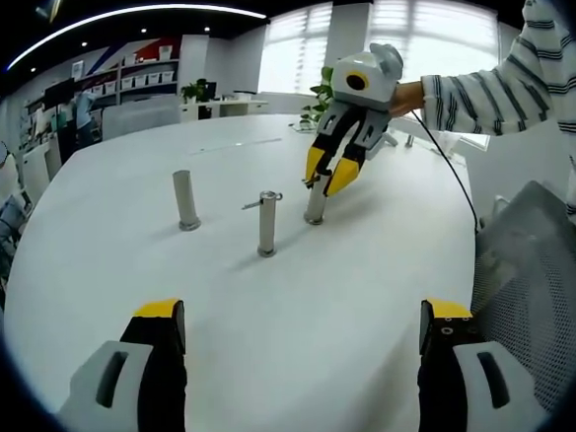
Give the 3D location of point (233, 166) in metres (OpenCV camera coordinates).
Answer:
(-0.109, -0.098, 0.395)

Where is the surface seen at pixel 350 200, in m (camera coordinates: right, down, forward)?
(0.098, -0.024, 0.317)

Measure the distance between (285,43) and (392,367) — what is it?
14.187 ft

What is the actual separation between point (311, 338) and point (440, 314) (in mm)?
91

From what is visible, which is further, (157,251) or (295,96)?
(295,96)

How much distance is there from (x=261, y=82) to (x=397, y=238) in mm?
4500

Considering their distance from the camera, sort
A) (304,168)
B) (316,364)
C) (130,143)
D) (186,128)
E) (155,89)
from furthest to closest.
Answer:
1. (155,89)
2. (186,128)
3. (130,143)
4. (304,168)
5. (316,364)

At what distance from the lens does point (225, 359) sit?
111mm

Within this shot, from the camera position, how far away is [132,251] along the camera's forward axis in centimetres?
17.8

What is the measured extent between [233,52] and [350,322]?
5.993 m

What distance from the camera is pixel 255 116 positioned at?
3.588 ft

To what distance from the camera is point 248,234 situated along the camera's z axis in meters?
0.228

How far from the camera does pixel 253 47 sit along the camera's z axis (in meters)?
3.517

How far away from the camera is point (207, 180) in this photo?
332mm

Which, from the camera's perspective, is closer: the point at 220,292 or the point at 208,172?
the point at 220,292

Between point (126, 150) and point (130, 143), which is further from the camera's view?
point (130, 143)

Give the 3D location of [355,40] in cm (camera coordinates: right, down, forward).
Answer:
(87.5, -236.8, 196.8)

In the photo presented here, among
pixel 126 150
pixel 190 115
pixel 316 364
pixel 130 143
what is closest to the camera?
pixel 316 364

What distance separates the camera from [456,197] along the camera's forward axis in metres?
0.402

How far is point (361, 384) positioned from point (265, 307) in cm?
9.4

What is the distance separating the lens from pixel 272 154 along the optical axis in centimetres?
48.2

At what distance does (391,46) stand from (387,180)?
0.305m

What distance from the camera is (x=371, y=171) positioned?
46.1 cm
